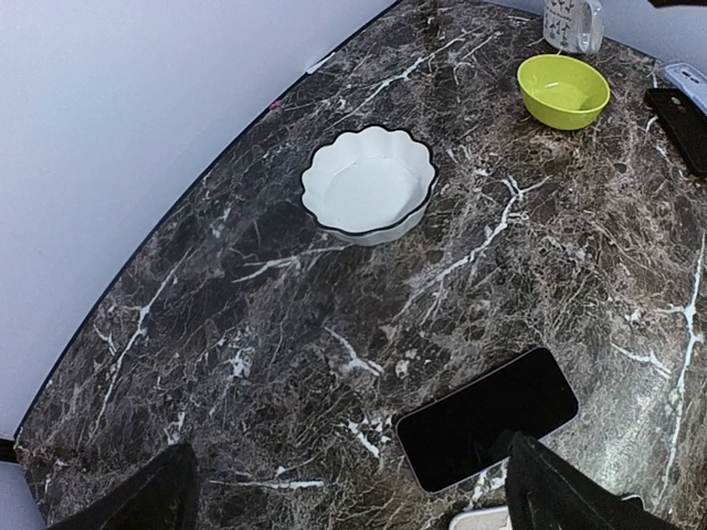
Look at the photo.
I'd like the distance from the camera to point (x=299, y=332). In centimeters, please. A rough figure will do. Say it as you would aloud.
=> thirty-six centimetres
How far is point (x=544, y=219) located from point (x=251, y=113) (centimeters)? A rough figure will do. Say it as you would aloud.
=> forty-four centimetres
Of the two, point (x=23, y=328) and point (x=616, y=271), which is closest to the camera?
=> point (x=616, y=271)
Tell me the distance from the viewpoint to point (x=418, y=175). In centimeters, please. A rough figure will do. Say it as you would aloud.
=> thirty-eight centimetres
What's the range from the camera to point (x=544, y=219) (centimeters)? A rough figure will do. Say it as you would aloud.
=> thirty-four centimetres
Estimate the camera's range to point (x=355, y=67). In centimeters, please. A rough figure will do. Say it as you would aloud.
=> fifty-three centimetres
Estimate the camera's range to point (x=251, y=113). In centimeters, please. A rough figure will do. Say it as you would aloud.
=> fifty-four centimetres
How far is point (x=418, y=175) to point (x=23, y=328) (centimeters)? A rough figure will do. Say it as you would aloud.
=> fifty-six centimetres
